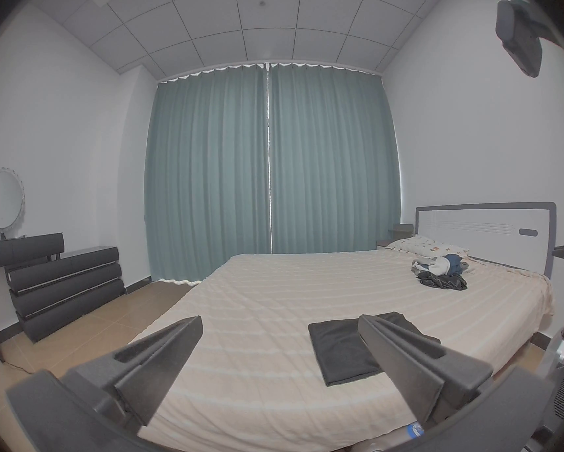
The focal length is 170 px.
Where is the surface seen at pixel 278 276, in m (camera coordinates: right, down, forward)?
(-0.019, 0.298, 0.973)

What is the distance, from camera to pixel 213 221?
1.894 metres

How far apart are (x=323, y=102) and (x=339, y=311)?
2337mm

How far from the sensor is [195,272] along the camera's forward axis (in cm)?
191.3

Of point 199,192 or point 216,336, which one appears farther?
point 199,192

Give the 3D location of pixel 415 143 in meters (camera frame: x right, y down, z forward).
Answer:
(1.549, -0.969, 1.568)

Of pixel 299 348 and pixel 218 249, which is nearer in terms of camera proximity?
pixel 299 348

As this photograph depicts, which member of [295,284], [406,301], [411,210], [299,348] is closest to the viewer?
[299,348]

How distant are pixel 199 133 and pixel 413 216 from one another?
2.786 meters

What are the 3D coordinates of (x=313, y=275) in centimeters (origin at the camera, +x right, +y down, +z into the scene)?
(19.0, 29.4, 99.2)

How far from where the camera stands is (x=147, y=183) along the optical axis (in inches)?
72.27

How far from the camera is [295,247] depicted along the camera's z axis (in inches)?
76.80

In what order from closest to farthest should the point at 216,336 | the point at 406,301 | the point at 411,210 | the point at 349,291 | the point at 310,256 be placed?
the point at 216,336 < the point at 406,301 < the point at 349,291 < the point at 310,256 < the point at 411,210

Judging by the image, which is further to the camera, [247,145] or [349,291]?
[247,145]

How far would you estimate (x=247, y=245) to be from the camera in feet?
6.309

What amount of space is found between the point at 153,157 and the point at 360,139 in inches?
105.06

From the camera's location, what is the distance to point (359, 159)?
1.927 m

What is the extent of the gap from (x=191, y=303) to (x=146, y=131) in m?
2.476

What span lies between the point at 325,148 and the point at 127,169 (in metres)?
2.372

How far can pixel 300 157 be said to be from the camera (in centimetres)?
190.5

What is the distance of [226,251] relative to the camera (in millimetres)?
1919

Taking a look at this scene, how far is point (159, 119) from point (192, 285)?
227.3cm

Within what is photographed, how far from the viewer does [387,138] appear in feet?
6.307
